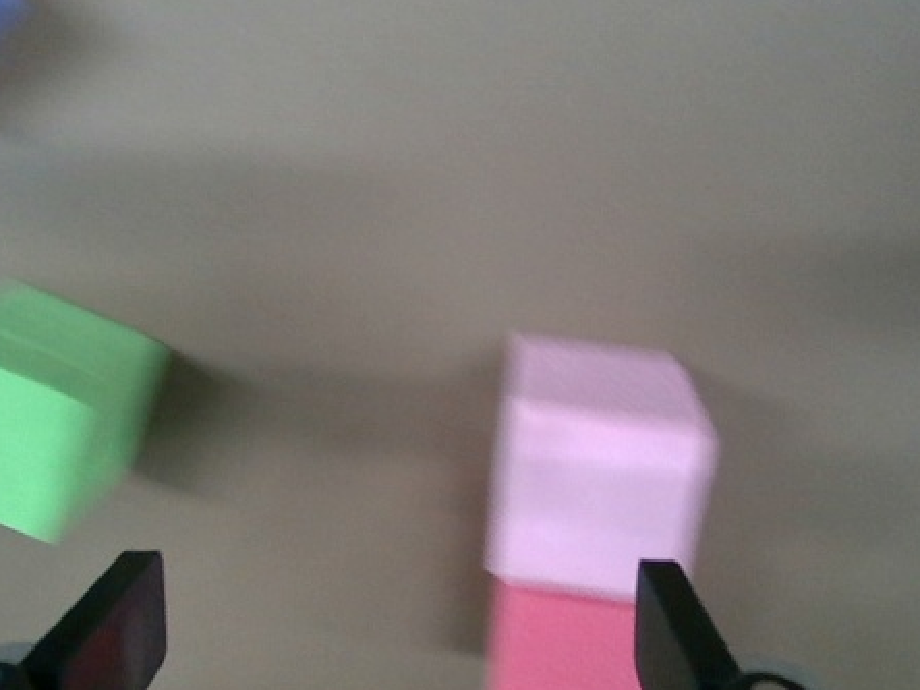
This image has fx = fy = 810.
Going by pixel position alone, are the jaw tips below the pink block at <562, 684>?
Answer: No
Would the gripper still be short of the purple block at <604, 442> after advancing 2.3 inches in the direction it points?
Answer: Yes
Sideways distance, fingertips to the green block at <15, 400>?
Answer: 5.2 inches left
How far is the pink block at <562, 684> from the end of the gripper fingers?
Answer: 5.3 inches
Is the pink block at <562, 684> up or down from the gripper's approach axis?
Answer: Down
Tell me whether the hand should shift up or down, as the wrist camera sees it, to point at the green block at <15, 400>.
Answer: Up
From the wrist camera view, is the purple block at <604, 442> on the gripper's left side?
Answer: No
